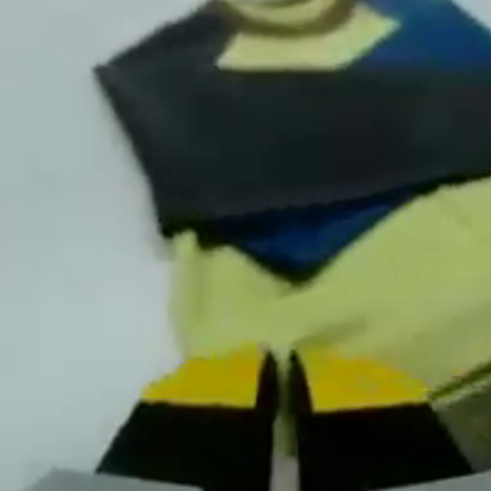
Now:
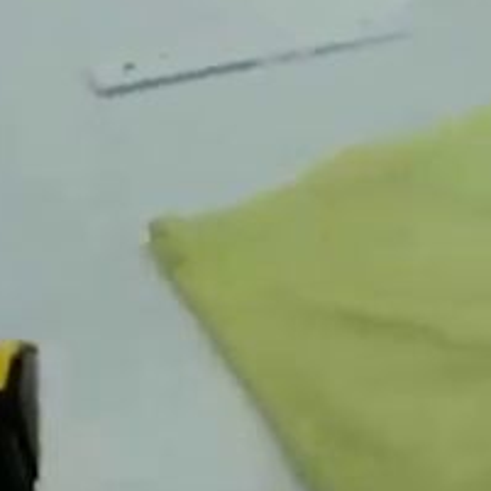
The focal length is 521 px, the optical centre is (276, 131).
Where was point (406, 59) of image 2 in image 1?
out of view
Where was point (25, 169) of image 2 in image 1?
[2, 4]
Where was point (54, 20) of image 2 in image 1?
out of view
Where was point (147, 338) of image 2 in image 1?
[52, 91]
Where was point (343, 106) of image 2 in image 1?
out of view
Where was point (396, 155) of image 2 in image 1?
[237, 2]
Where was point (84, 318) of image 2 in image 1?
[21, 82]
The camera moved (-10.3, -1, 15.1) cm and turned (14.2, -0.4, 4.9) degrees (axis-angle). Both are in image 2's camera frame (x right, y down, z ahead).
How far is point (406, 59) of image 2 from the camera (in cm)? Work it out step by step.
In image 1: out of view, so can't triangulate
Depth ≈ 42.1 cm
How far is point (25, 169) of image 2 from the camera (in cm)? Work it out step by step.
In image 1: (2, 4)
Lens distortion: too large to triangulate
Depth ≈ 27.1 cm
